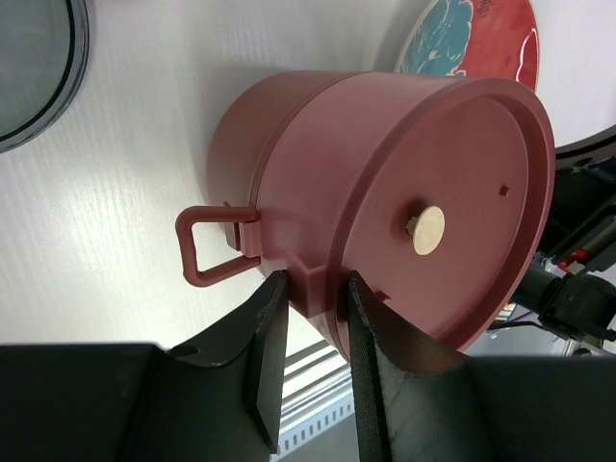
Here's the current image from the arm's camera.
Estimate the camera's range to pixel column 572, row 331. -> Approx. 47 cm
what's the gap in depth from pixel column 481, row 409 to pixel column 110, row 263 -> Approx. 22 cm
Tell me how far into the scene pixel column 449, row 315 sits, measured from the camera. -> Approx. 21 cm
